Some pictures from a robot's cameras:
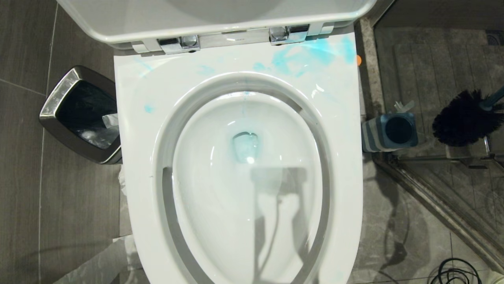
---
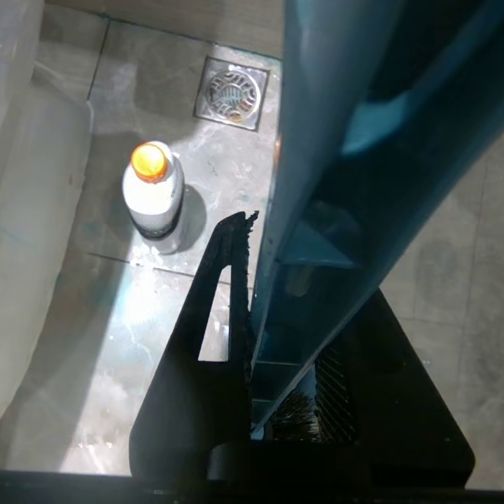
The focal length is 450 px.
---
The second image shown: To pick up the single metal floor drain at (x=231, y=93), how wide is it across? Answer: Approximately 4.1 in
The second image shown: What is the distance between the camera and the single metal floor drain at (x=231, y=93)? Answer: Approximately 28.7 in
